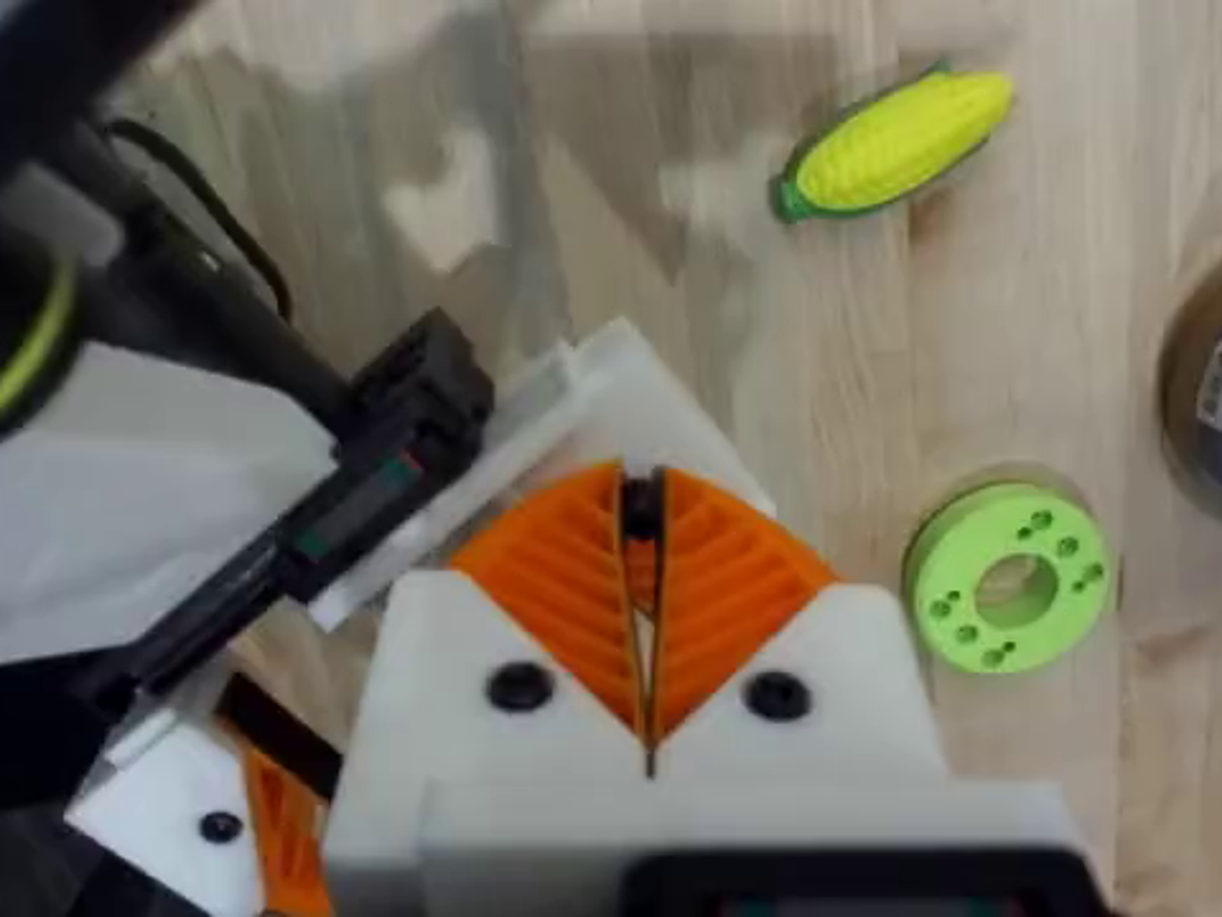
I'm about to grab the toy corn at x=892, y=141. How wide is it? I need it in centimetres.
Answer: 4 cm.
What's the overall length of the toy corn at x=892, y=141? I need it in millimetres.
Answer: 92 mm.
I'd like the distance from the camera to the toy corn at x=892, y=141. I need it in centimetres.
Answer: 33 cm.
